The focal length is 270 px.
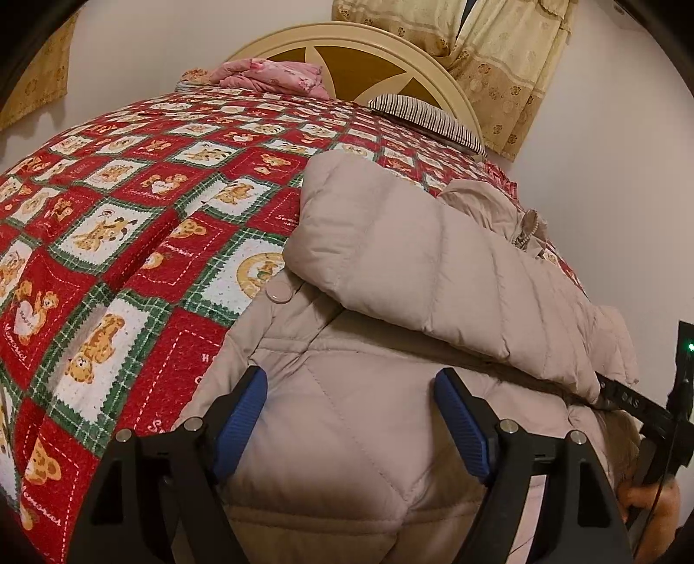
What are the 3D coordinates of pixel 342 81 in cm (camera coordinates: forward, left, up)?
(117.5, 3.1, 125.8)

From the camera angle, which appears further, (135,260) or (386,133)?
(386,133)

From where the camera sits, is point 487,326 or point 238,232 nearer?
point 487,326

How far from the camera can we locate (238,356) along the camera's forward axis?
0.11m

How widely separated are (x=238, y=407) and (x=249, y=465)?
27 millimetres

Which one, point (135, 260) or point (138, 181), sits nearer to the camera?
point (135, 260)

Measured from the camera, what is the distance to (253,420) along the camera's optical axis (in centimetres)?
8.9

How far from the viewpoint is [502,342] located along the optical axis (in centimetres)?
12.6

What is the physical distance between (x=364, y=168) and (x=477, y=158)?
127.2 centimetres

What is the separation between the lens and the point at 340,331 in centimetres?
13.2

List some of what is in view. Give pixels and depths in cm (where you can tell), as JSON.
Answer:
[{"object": "striped pillow", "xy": [430, 117], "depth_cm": 103.3}, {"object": "puffy beige coat", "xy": [417, 278], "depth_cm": 13.0}, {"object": "cream headboard", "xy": [347, 44]}]

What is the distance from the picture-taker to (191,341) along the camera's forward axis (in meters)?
0.12

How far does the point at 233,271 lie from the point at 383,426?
127 mm

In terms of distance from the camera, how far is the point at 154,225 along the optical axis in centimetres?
16.6

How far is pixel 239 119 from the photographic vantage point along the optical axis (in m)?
0.43

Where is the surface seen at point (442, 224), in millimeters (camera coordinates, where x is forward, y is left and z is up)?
(169, -64, 50)

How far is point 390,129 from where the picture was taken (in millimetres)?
855

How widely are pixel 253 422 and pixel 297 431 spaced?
18mm
